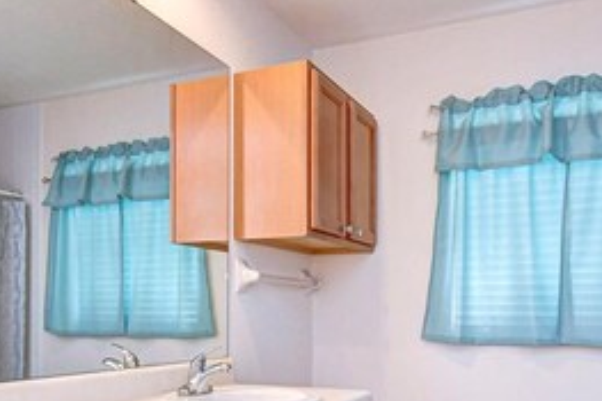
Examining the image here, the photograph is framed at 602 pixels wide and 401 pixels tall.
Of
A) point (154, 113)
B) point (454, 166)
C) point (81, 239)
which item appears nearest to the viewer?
point (81, 239)

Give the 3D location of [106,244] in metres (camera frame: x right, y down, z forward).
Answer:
(-0.54, 0.13, 1.78)

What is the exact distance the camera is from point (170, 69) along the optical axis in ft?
6.88

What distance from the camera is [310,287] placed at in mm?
2847

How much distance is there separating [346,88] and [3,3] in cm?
173

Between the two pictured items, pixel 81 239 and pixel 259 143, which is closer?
pixel 81 239

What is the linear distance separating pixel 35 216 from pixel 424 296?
1.69 m

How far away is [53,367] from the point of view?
5.15 feet

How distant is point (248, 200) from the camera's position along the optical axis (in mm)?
2276

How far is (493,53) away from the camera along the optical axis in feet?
9.04

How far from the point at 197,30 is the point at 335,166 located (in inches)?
26.7

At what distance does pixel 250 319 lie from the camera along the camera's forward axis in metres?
2.41

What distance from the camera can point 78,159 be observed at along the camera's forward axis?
5.68 ft

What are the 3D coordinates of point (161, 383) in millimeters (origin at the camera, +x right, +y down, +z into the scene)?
(-435, 572, 1945)

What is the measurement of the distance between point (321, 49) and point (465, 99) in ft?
2.42

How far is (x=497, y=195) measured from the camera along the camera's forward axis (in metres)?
2.61

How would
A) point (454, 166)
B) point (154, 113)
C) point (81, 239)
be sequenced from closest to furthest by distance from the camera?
point (81, 239)
point (154, 113)
point (454, 166)

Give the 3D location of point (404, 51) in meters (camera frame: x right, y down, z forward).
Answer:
(0.45, -0.64, 2.93)

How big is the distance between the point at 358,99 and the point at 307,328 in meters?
1.06

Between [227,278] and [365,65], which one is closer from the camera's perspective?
[227,278]

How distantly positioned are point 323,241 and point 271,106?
0.53 meters

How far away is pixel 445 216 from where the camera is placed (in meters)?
2.68

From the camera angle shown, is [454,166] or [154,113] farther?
[454,166]
